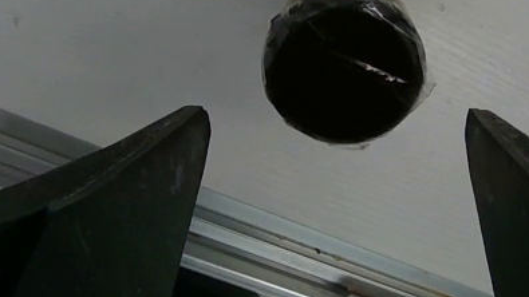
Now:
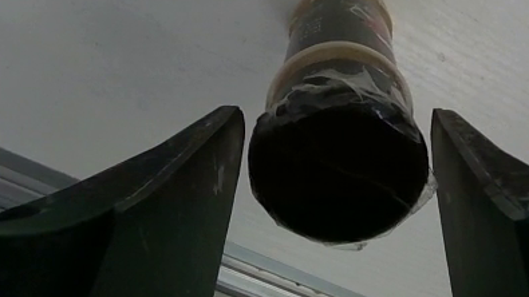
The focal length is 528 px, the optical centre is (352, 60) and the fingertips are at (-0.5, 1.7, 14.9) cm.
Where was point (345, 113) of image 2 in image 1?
[351, 11]
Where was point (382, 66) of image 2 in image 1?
out of view
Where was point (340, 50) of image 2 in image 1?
out of view
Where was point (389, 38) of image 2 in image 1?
out of view
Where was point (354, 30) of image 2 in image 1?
out of view
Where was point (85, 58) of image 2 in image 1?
[106, 27]
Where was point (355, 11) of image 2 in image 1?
out of view
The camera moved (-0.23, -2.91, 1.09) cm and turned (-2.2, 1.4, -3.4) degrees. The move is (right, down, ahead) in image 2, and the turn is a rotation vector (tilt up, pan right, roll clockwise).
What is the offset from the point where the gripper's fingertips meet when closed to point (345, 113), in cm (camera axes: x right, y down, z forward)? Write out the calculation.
Match in image 1: (351, 11)
Lens distortion: small
With the camera's turn undone = (351, 11) rotated by (2.2, -1.4, 3.4) degrees = (342, -10)
Shift in y = -10 - 113 = -123 px
Pixels from centre = -10 - 60 = -70 px
Depth = (focal length * move down - pixels from centre * move ahead) / shift = (528 * (-2.91) - (-70) * 1.09) / (-123) = (-1536.48 - (-76.3)) / (-123) = -1460.18 / (-123) = 11.9 cm
Right of the camera = (x - centre x) * depth / focal length = (345 - 352) * 11.9 / 528 = -0.2 cm
Down from the camera = (y - centre y) * depth / focal length = (113 - 60) * 11.9 / 528 = 1.2 cm
From the fingertips = (right, down, depth) - fingertips = (-0.2, 1.2, 11.9) - (-0.5, 1.7, 14.9) = (0.3, -0.5, -3.0) cm
If I closed now, would that point be between the fingertips? no
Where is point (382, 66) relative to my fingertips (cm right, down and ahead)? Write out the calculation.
Match in image 1: out of view, so can't triangulate
Estimated depth ~ 14.2 cm
Right of the camera = (x - centre x) * depth / focal length = (382 - 352) * 14.2 / 528 = 0.8 cm
Down from the camera = (y - centre y) * depth / focal length = (66 - 60) * 14.2 / 528 = 0.2 cm
From the fingertips = (right, down, depth) - fingertips = (0.8, 0.2, 14.2) - (-0.5, 1.7, 14.9) = (1.3, -1.5, -0.7) cm
If I closed now, would that point be between the fingertips? maybe
